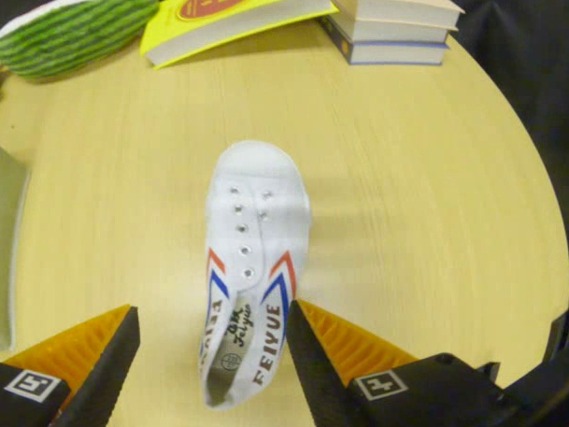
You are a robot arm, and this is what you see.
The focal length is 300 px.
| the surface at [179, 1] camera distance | 34.0 cm |
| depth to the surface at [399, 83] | 35.6 cm |
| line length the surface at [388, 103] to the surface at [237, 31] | 21.4 cm |
